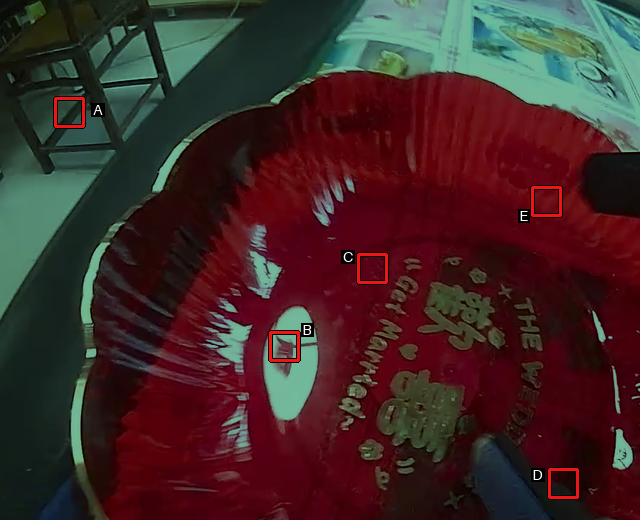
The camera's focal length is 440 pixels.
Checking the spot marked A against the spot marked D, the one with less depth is the spot marked D.
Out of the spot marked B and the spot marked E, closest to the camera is the spot marked B.
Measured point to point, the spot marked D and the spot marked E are 0.11 metres apart.
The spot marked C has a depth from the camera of 0.16 metres.
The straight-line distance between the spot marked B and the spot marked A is 1.72 metres.
